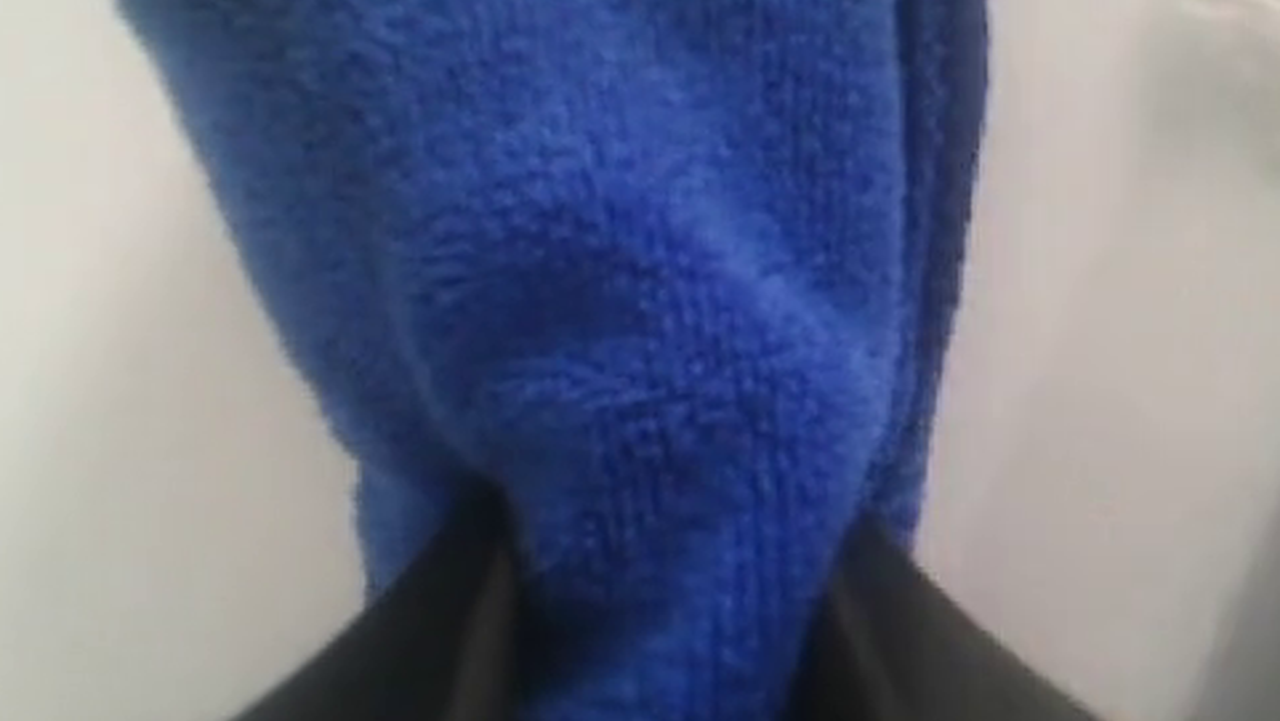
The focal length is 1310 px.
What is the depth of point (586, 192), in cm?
9.4
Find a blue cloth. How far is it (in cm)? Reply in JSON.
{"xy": [610, 254], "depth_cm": 9.4}
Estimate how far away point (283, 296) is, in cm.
10.8
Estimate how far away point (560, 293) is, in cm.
9.5
